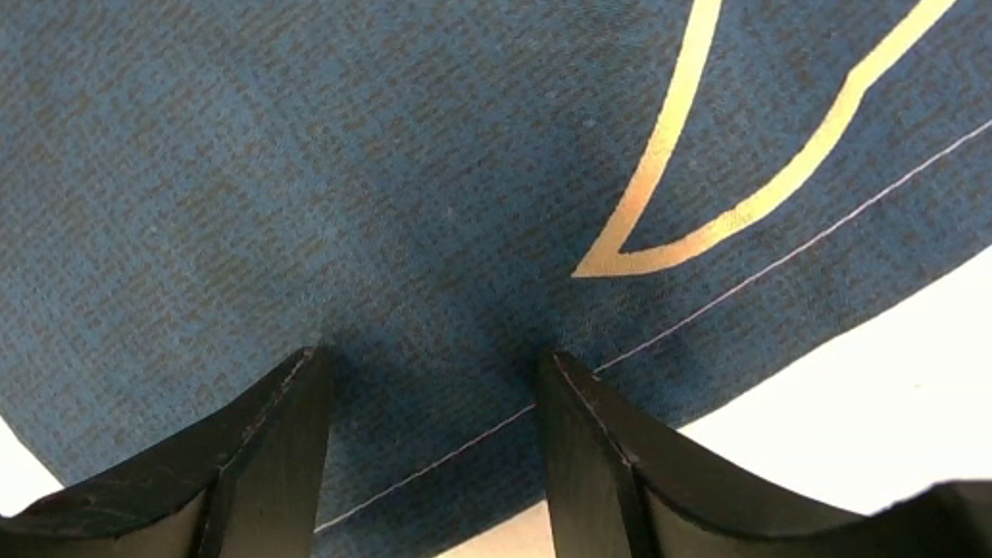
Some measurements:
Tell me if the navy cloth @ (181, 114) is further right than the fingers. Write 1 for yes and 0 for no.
0
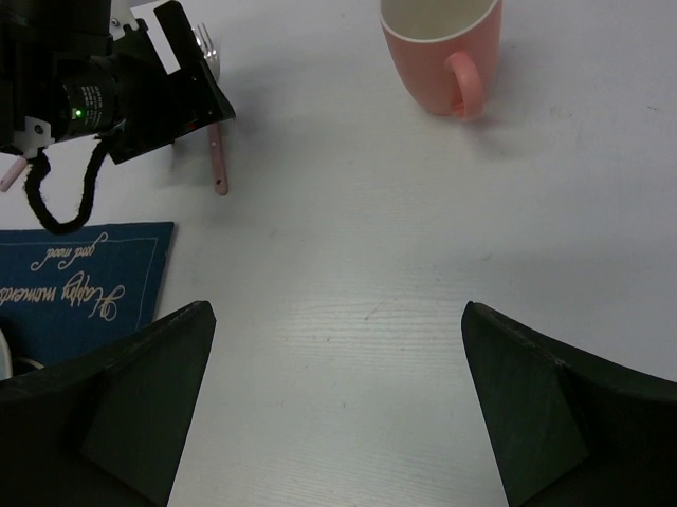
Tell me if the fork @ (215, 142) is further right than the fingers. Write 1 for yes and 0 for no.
0
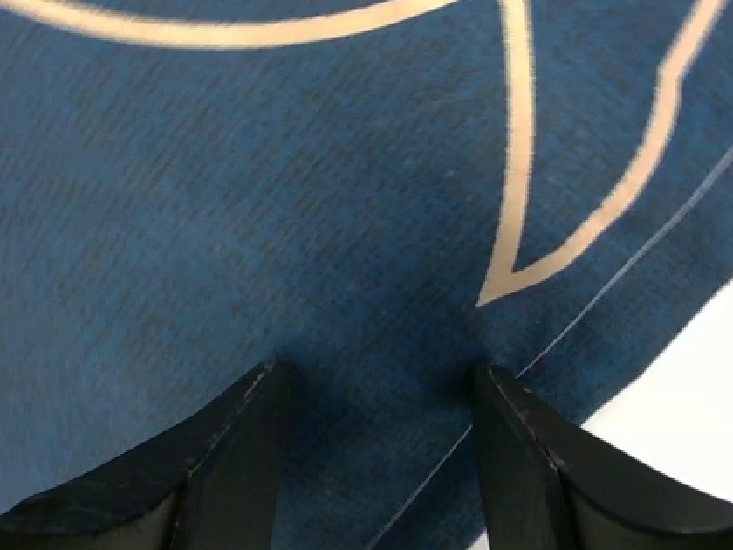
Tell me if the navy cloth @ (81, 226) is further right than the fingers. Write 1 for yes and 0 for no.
0
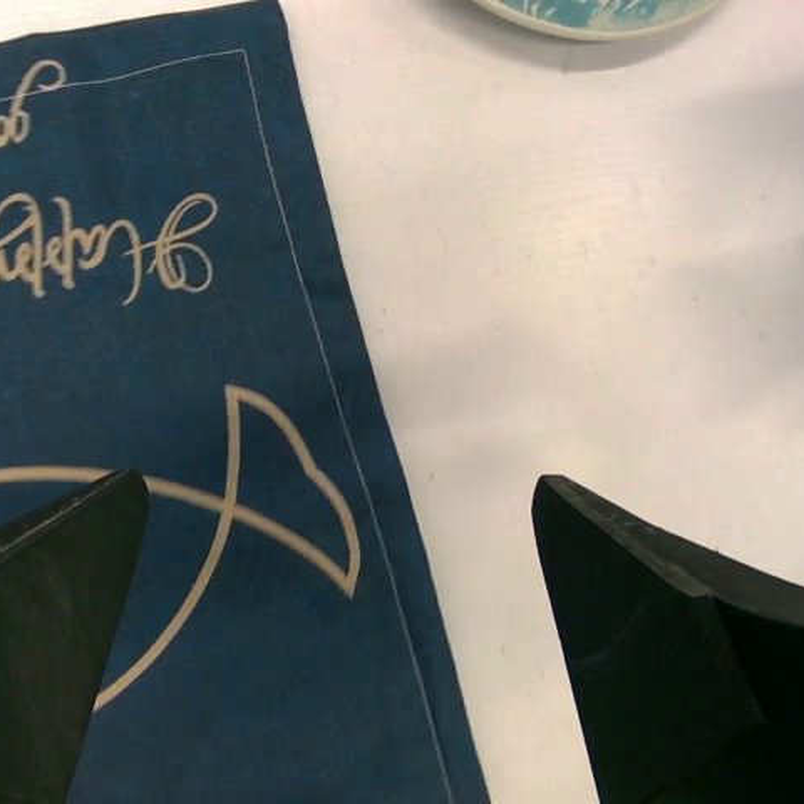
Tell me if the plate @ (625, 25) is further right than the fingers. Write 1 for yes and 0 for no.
1
